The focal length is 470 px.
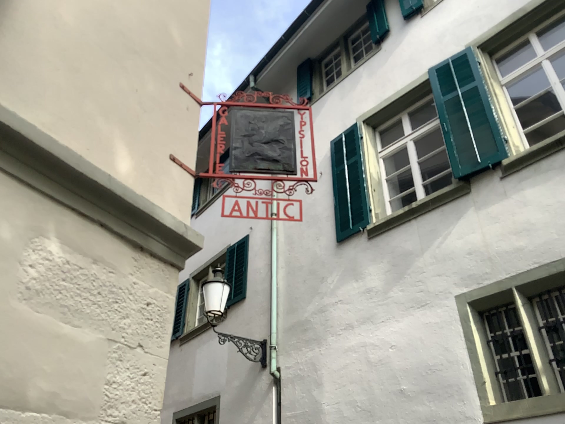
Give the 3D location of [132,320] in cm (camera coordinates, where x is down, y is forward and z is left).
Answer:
(45, 197, 61)

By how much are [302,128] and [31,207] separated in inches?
64.6

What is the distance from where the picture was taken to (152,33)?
8.96ft

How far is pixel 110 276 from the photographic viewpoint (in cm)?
194

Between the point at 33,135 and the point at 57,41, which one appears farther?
the point at 57,41

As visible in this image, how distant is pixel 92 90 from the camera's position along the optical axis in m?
2.18

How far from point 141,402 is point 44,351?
0.48 metres

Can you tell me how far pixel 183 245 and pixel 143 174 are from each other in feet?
1.30

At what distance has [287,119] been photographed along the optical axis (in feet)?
9.48

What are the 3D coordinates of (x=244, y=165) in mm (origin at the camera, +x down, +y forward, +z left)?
(-269, 2709, 191)

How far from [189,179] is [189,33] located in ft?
3.59

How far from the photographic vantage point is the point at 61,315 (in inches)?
66.7

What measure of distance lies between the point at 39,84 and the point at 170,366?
1.35m

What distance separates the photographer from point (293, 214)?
8.59 ft

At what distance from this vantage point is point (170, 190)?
2.43 metres

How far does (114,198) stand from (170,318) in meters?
0.60

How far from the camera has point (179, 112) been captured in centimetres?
273

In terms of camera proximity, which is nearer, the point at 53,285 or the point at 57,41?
the point at 53,285

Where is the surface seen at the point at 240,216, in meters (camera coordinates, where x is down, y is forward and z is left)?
(0.02, 2.56, 0.20)

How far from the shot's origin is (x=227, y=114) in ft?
9.55
